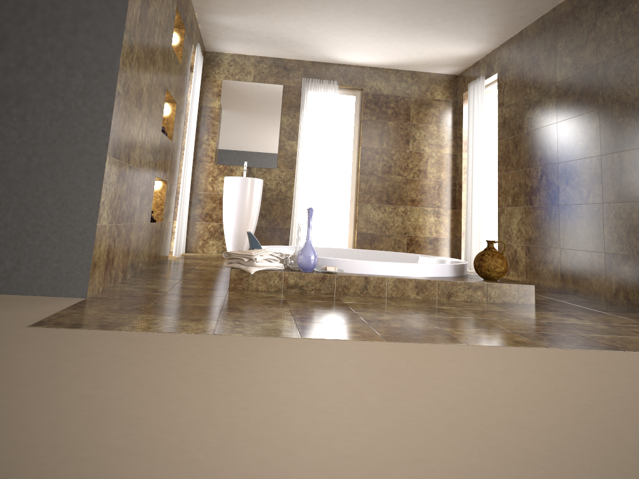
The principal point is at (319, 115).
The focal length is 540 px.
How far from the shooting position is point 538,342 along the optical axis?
7.51 feet

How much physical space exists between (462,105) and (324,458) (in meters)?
6.29

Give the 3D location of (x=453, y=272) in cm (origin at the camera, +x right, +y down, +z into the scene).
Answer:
(96, 113, 386)

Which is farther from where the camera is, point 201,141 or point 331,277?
point 201,141

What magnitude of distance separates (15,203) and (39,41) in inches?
33.6

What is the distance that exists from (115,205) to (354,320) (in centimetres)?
150

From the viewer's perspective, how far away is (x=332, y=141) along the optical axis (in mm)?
6822

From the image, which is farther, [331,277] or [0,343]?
[331,277]

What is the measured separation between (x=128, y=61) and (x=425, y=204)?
15.5 feet

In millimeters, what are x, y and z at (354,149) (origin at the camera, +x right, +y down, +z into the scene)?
(448, 446, 6979)

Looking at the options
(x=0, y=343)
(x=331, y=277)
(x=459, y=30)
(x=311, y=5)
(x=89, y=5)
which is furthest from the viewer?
(x=459, y=30)

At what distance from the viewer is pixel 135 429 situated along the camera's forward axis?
1.11 meters

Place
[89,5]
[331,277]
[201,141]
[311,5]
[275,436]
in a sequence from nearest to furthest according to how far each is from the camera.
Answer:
[275,436], [89,5], [331,277], [311,5], [201,141]

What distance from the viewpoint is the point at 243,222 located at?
20.1ft

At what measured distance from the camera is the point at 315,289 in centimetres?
340

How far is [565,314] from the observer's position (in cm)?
317

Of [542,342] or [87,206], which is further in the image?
[87,206]

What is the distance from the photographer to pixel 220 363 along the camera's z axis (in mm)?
1646

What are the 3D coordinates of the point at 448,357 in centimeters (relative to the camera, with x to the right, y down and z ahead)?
(46, 86, 191)

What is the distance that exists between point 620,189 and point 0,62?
4.01 m

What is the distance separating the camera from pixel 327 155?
22.2ft

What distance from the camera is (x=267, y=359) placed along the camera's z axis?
1.72 m

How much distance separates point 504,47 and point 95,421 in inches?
218
